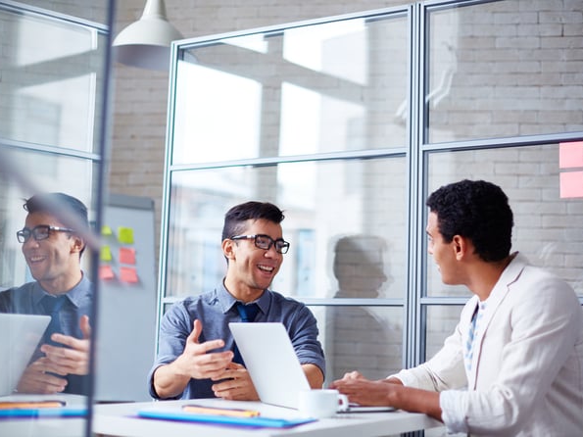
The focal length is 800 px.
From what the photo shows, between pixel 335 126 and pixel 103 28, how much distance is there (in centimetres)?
403

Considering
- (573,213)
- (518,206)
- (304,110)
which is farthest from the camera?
(304,110)

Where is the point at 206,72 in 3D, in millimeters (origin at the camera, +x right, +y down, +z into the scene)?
(-396, -676, 3703)

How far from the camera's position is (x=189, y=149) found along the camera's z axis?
3696mm

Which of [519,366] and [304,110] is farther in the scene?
[304,110]

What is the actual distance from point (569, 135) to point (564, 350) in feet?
3.31

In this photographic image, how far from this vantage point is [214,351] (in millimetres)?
2566

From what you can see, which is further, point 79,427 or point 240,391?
point 240,391

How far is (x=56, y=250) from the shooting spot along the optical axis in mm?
904

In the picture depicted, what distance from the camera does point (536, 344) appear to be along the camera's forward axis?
1.85 m

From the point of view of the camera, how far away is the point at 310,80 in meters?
4.85

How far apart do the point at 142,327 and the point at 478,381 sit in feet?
10.3

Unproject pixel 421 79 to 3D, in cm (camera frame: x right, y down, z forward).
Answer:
(47, -50, 286)

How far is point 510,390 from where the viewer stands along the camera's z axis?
5.97ft

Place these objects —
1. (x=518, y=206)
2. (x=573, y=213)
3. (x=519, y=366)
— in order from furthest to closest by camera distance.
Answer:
(x=518, y=206) > (x=573, y=213) > (x=519, y=366)

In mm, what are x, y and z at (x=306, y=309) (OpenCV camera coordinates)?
(47, 289, 2546)

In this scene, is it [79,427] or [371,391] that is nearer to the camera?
[79,427]

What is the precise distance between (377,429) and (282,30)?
2104 millimetres

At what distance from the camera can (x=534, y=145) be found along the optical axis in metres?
2.69

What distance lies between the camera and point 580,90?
354cm

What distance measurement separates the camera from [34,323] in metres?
0.95

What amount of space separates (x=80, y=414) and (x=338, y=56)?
4.31 m

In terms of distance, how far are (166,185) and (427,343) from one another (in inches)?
51.0
